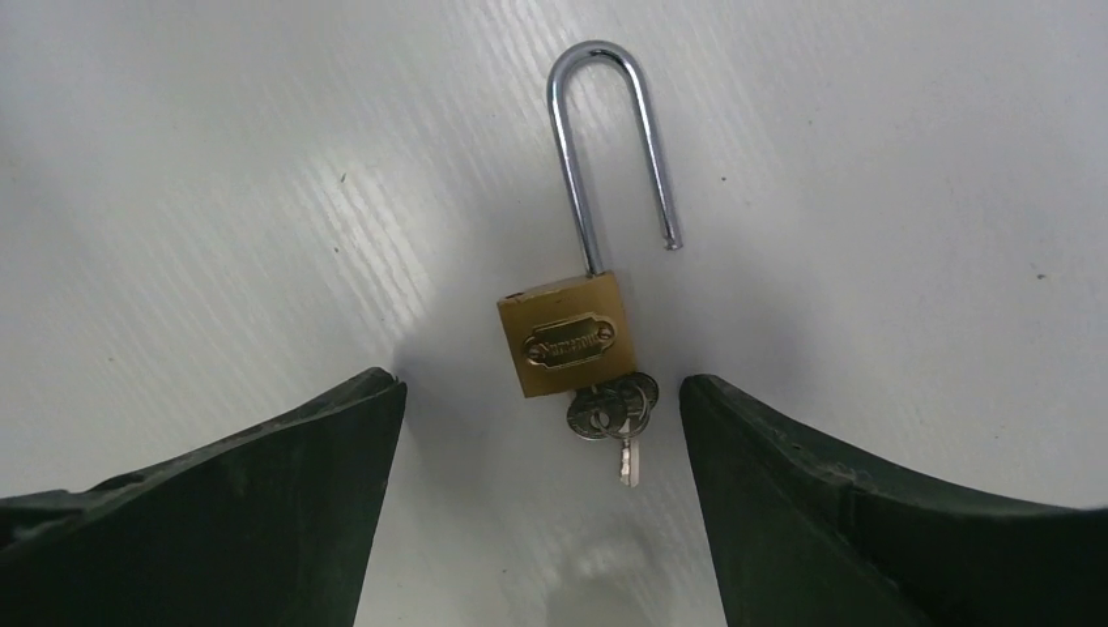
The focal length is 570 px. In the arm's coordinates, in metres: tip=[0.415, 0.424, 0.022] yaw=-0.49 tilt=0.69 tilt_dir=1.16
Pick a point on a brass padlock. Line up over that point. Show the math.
Brass padlock: at (565, 342)
Where the gripper would land: (540, 379)
Gap right in the picture ≈ 0.007 m
Gap up in the picture ≈ 0.013 m
Picture right, in the arm's axes = (cos(yaw), sin(yaw)) = (cos(-0.49), sin(-0.49)) = (0.882, -0.471)
Picture up, in the arm's axes = (-sin(yaw), cos(yaw)) = (0.471, 0.882)
Move = gap right · picture right + gap up · picture up = 0.007 · (0.882, -0.471) + 0.013 · (0.471, 0.882) = (0.012, 0.008) m
Goal = tip + move = (0.415, 0.424) + (0.012, 0.008) = (0.427, 0.432) m
Distance to move = √(0.012² + 0.008²) = 0.014 m
Lined up to begin with (within 0.02 m)? 0.014 < 0.02, so yes
